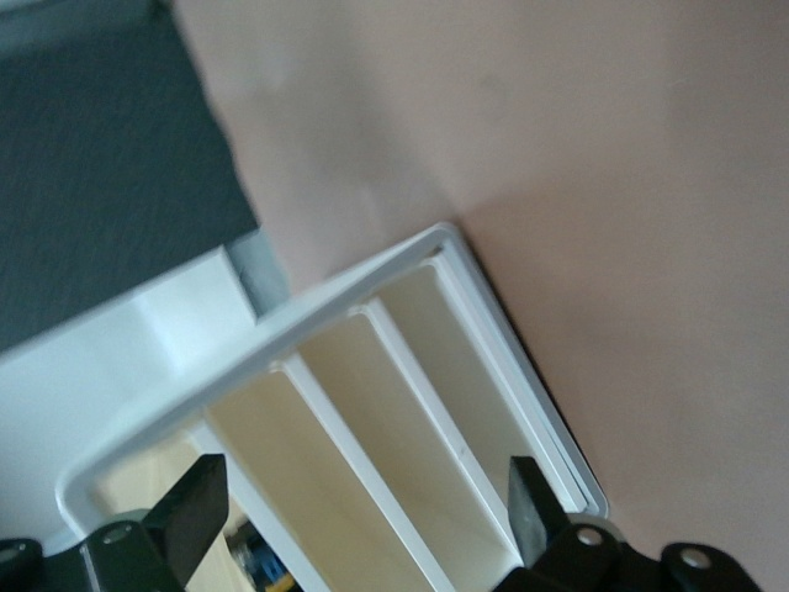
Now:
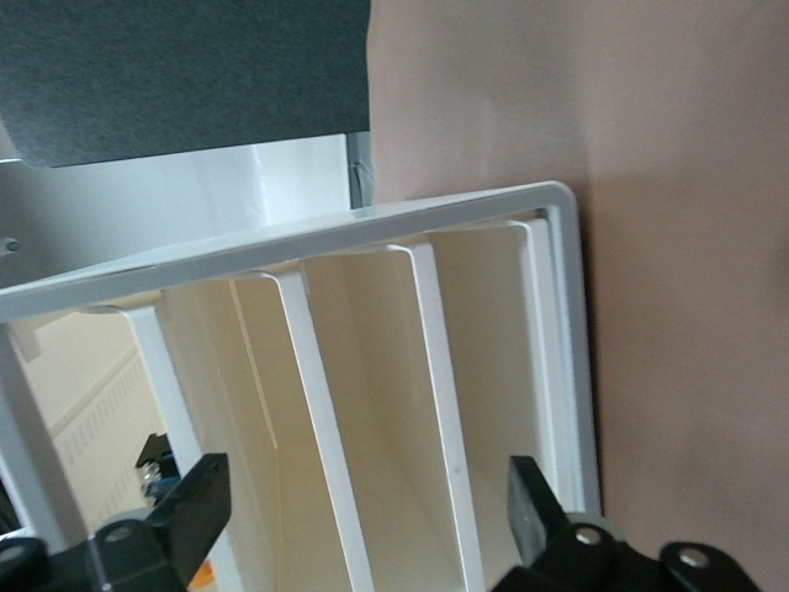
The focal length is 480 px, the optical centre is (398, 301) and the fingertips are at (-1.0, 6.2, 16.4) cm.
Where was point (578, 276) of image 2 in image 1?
[483, 282]
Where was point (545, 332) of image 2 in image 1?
[478, 331]
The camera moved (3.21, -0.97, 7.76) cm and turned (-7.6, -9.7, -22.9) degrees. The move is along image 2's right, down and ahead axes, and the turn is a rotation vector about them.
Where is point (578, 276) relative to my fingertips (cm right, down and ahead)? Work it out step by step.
Same point in image 1: (483, 282)
Lens distortion: small
Corrected for the turn = (483, 282) rotated by (7.6, 9.7, 22.9) degrees = (583, 270)
Disparity in y = 270 − 276 = -6 px, too small to triangulate
Depth ≈ 26.1 cm
Right of the camera = (x − centre x) × depth / focal length = (578 − 398) × 26.1 / 480 = 9.8 cm
Down from the camera = (y − centre y) × depth / focal length = (276 − 301) × 26.1 / 480 = -1.4 cm
Offset = (right, down, depth) − fingertips = (9.8, -1.4, 26.1) − (-1.0, 6.2, 16.4) = (10.8, -7.6, 9.7) cm
Between the fingers? no
